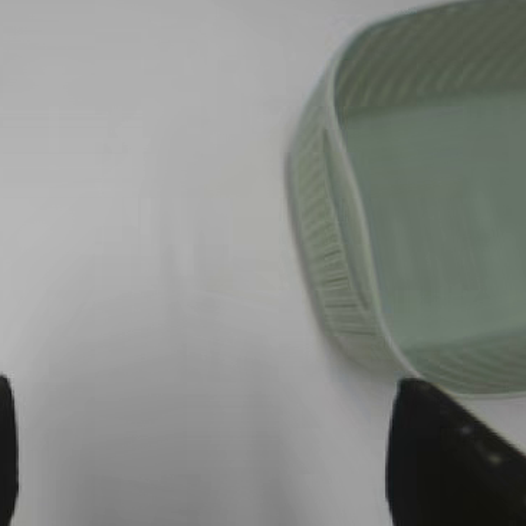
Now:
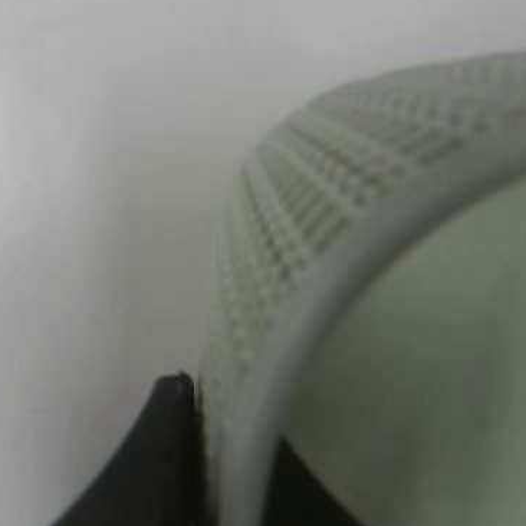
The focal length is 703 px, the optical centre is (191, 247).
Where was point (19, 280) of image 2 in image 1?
[176, 268]
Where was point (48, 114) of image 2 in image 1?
[188, 174]
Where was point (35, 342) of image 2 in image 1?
[187, 306]
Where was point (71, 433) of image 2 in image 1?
[212, 366]
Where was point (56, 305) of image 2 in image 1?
[198, 283]
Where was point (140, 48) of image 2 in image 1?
[234, 139]
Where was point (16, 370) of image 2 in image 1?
[177, 324]
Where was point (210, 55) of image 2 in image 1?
[271, 142]
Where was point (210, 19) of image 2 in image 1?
[268, 124]
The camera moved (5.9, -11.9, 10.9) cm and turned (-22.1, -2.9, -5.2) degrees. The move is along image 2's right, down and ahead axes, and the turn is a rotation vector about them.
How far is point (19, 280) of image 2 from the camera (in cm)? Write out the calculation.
In image 1: (176, 268)
Lens distortion: small
With the camera's turn undone = (176, 268) rotated by (22.1, 2.9, 5.2) degrees = (223, -14)
Parallax in y = -14 − 280 = -294 px
Pixels from centre = -14 − 247 = -261 px
Depth = (focal length × move down − pixels from centre × move ahead) ÷ parallax = (703 × (-11.9) − (-261) × 10.9) ÷ (-294) = (-8365.7 − (-2844.9)) ÷ (-294) = -5520.8 ÷ (-294) = 18.8 cm
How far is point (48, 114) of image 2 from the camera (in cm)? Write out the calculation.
In image 1: (188, 174)
Lens distortion: small
With the camera's turn undone = (188, 174) rotated by (22.1, 2.9, 5.2) degrees = (247, -125)
Parallax in y = -125 − 114 = -239 px
Pixels from centre = -125 − 247 = -372 px
Depth = (focal length × move down − pixels from centre × move ahead) ÷ parallax = (703 × (-11.9) − (-372) × 10.9) ÷ (-239) = (-8365.7 − (-4054.8)) ÷ (-239) = -4310.9 ÷ (-239) = 18.0 cm
